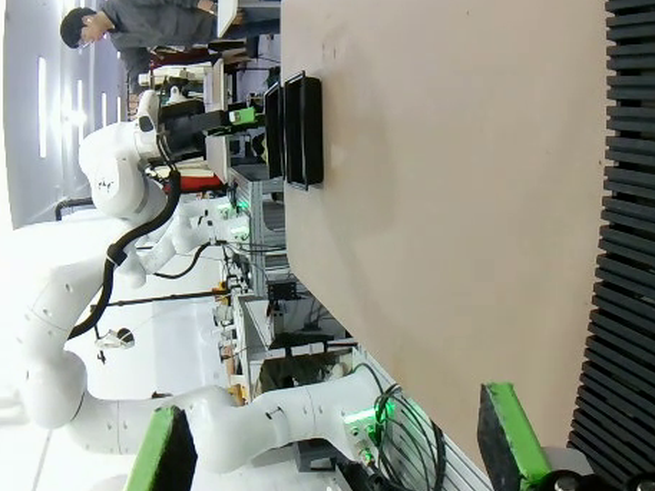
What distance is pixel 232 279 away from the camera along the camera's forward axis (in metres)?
2.916

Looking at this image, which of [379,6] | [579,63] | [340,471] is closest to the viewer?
[579,63]

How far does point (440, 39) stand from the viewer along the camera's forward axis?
43.1cm

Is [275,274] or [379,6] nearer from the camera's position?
[379,6]

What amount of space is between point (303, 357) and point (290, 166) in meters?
2.122

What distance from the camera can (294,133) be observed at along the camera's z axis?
86.0 centimetres

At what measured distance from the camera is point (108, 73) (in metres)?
6.864

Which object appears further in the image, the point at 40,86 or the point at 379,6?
the point at 40,86

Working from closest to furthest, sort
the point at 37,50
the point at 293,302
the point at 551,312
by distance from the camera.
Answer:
the point at 551,312, the point at 293,302, the point at 37,50

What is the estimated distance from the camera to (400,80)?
0.517 meters

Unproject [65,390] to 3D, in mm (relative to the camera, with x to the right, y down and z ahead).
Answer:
(-488, 260, 853)

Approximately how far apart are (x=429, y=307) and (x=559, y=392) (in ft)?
0.645

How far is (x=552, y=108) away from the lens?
0.305 meters

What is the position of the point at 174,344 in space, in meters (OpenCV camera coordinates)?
(-0.828, 0.523, 2.678)

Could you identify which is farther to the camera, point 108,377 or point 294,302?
point 294,302

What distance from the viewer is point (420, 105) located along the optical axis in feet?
1.581

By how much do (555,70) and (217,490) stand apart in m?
3.824

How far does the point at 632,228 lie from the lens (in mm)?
231

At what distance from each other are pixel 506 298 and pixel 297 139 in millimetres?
551

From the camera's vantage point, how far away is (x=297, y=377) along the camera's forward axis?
297.4 cm

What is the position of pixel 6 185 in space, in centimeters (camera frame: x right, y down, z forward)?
(-251.2, -49.3, 352.0)

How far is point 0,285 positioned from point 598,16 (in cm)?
444.0

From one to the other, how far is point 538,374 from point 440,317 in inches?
5.91
